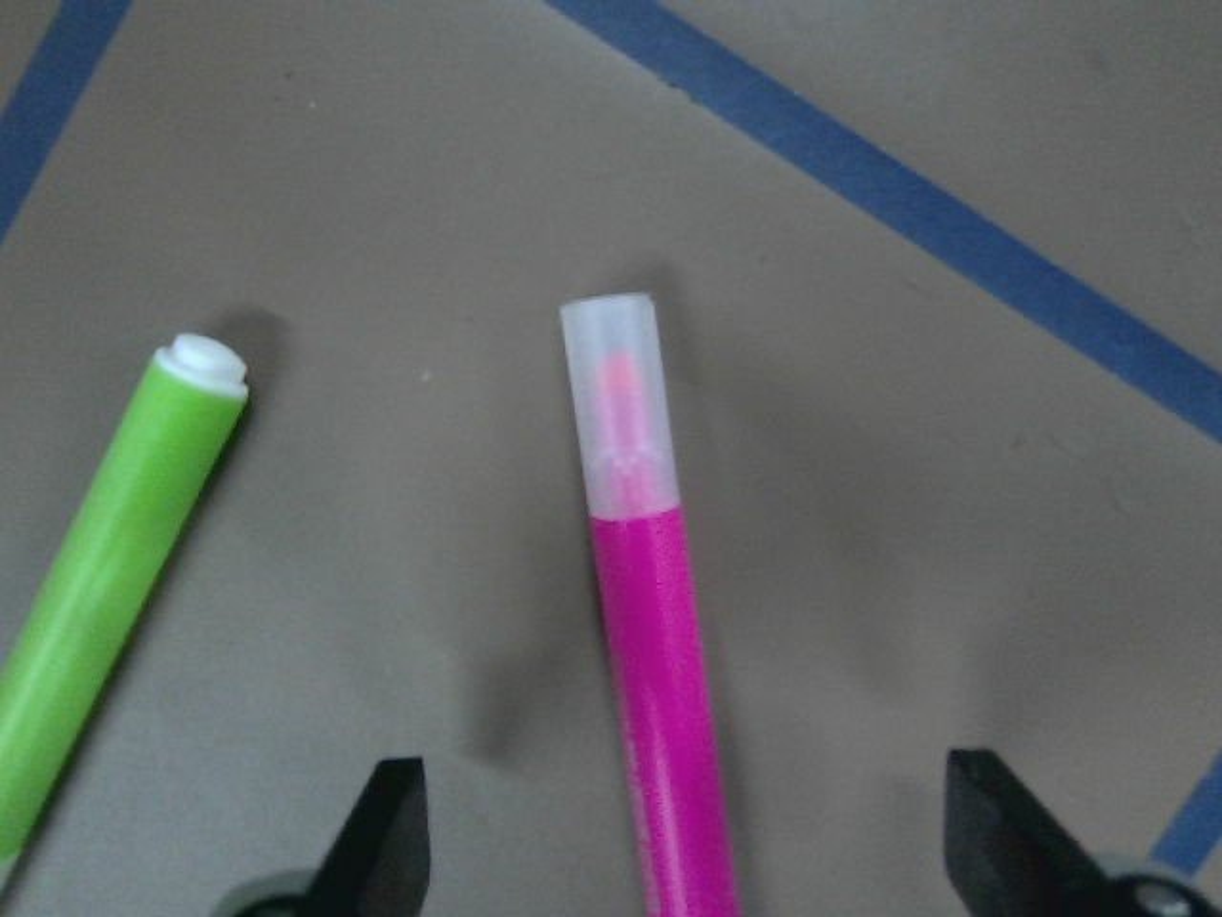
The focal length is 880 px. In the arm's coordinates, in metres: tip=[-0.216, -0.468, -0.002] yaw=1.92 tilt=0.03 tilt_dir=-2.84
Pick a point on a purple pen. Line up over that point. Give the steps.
Purple pen: at (613, 348)
Spot straight below the gripper: (681, 784)
Offset right in the picture ≈ -0.011 m
Offset up in the picture ≈ 0.078 m
Picture right, in the arm's axes = (cos(yaw), sin(yaw)) = (cos(1.92), sin(1.92)) = (-0.342, 0.940)
Picture up, in the arm's axes = (-sin(yaw), cos(yaw)) = (-0.940, -0.342)
Move = offset right × picture right + offset up × picture up = -0.011 × (-0.342, 0.940) + 0.078 × (-0.940, -0.342) = (-0.070, -0.037) m
New position = tip + move = (-0.216, -0.468) + (-0.070, -0.037) = (-0.286, -0.505) m
Distance to move = √((-0.070)² + (-0.037)²) = 0.079 m
Lined up before the move (within 0.02 m)? 0.079 ≥ 0.02, so no
